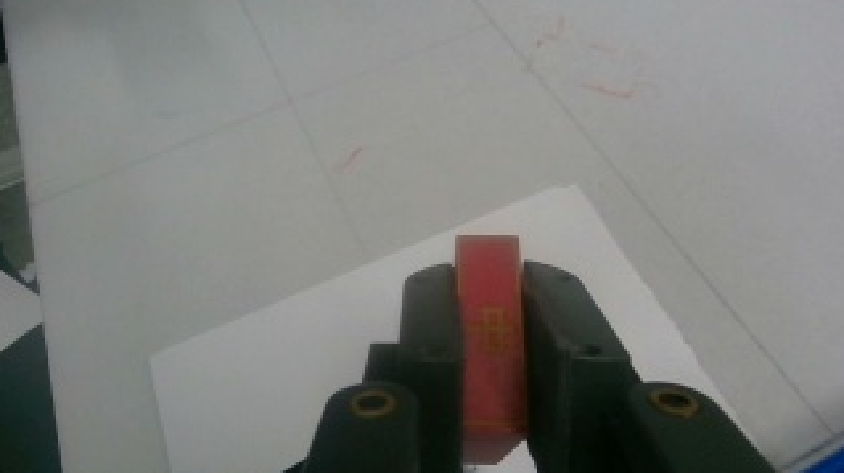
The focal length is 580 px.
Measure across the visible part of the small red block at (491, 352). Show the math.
True size ≈ 4.0 cm
Edge pixels: (487, 235), (495, 459)
Size in the image = √((495 − 487)² + (459 − 235)²) = 224 px
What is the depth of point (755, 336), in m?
0.169
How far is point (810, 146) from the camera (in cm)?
20.1
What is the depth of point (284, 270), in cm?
19.4
